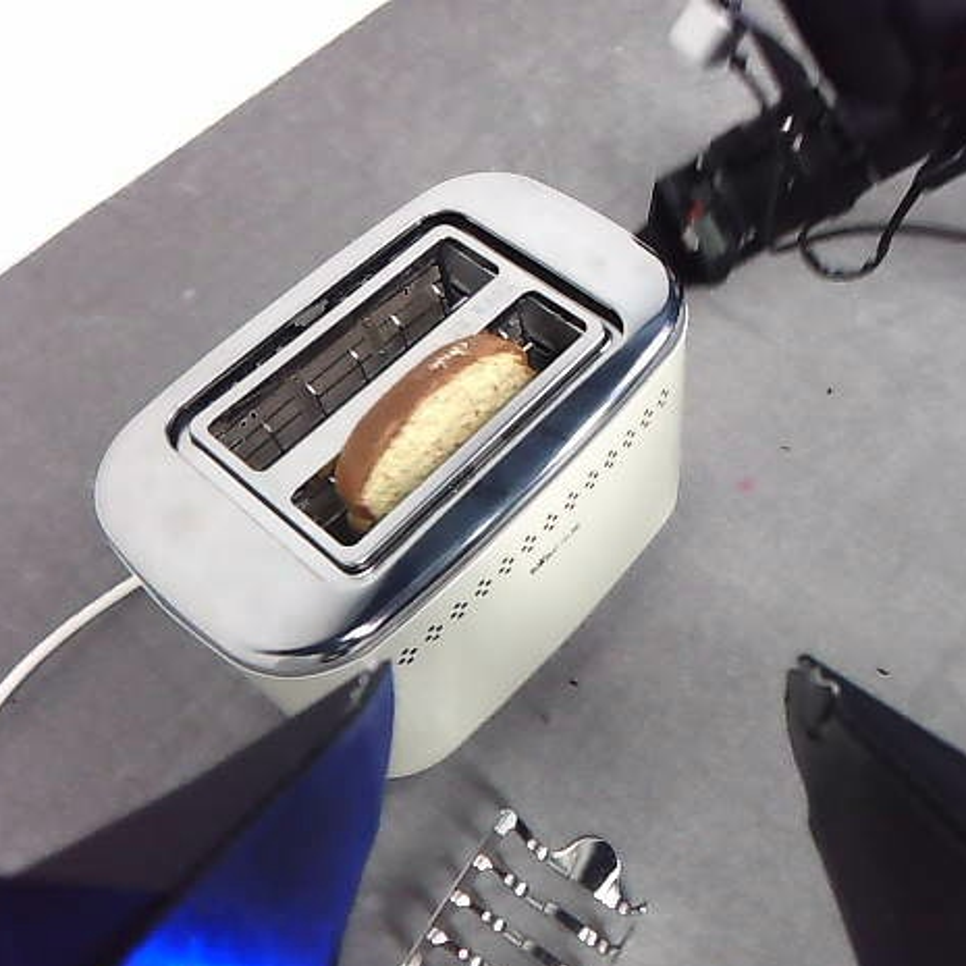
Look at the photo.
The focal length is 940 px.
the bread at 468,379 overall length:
3.7 in.
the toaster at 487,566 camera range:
14.9 in.
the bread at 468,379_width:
1.4 in.
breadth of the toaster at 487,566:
9.9 in.
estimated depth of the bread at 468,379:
15.2 in.
